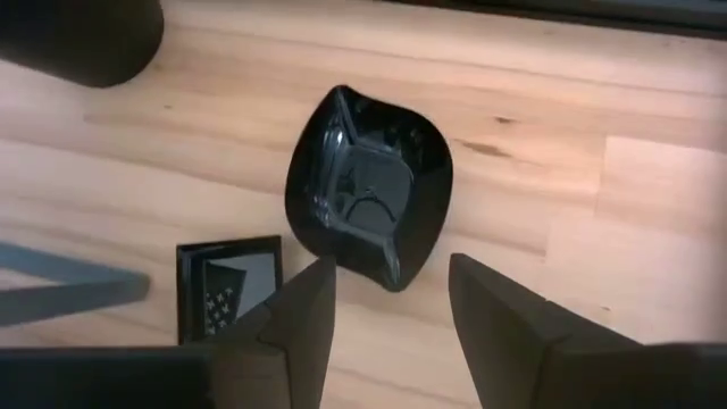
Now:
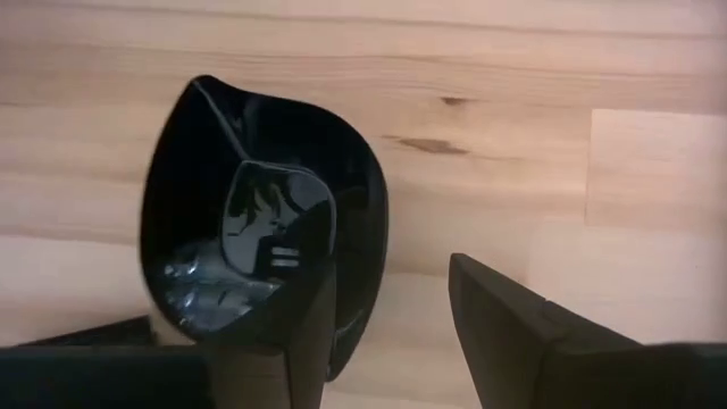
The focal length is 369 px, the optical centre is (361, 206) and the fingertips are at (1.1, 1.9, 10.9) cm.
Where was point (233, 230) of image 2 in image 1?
[341, 191]
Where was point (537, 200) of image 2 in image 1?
[560, 195]
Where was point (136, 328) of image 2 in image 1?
[277, 240]
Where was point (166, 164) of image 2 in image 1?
[307, 142]
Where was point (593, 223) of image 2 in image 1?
[600, 216]
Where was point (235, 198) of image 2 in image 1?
[345, 169]
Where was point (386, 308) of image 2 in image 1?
[439, 259]
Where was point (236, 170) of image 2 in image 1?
[349, 151]
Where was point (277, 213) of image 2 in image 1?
[371, 182]
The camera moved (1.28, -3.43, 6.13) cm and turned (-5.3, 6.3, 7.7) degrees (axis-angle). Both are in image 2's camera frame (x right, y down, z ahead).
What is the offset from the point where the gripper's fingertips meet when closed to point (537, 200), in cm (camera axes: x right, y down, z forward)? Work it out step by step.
Same point in image 1: (560, 195)
Lens distortion: small
With the camera's turn undone = (560, 195) rotated by (5.3, -6.3, -7.7) degrees = (507, 139)
Parallax in y = 139 − 200 = -61 px
Pixels from centre = 139 − 206 = -67 px
Depth = (focal length × move down − pixels from centre × move ahead) ÷ parallax = (369 × (-3.43) − (-67) × 6.13) ÷ (-61) = (-1265.67 − (-410.71)) ÷ (-61) = -854.96 ÷ (-61) = 14.0 cm
Right of the camera = (x − centre x) × depth ÷ focal length = (537 − 361) × 14.0 ÷ 369 = 6.7 cm
Down from the camera = (y − centre y) × depth ÷ focal length = (200 − 206) × 14.0 ÷ 369 = -0.2 cm
From the fingertips = (right, down, depth) − fingertips = (6.7, -0.2, 14.0) − (1.1, 1.9, 10.9) = (5.6, -2.1, 3.1) cm
Between the fingers? no
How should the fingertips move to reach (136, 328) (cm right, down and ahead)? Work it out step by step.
Same point in image 1: (277, 240)
Lens distortion: small
With the camera's turn undone = (277, 240) rotated by (5.3, -6.3, -7.7) degrees = (237, 220)
Parallax in y = 220 − 328 = -108 px
Pixels from centre = 220 − 206 = 14 px
Depth = (focal length × move down − pixels from centre × move ahead) ÷ parallax = (369 × (-3.43) − 14 × 6.13) ÷ (-108) = (-1265.67 − 85.82) ÷ (-108) = -1351.49 ÷ (-108) = 12.5 cm
Right of the camera = (x − centre x) × depth ÷ focal length = (136 − 361) × 12.5 ÷ 369 = -7.6 cm
Down from the camera = (y − centre y) × depth ÷ focal length = (328 − 206) × 12.5 ÷ 369 = 4.1 cm
From the fingertips = (right, down, depth) − fingertips = (-7.6, 4.1, 12.5) − (1.1, 1.9, 10.9) = (-8.7, 2.2, 1.6) cm
Between the fingers? no
